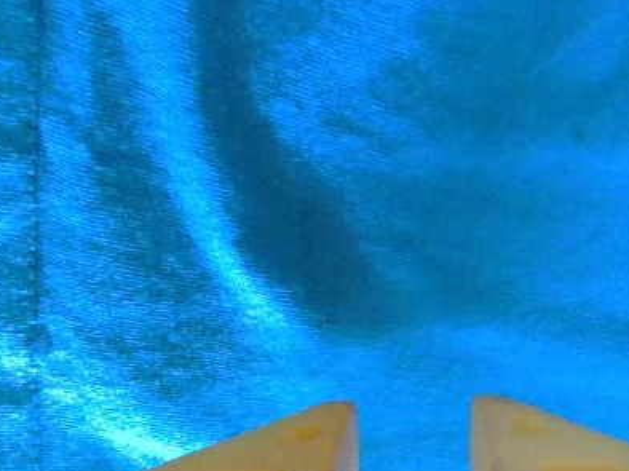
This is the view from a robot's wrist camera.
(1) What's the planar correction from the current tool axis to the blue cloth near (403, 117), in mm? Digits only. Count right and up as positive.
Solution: (-2, 42)
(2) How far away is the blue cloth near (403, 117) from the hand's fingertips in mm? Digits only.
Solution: 47
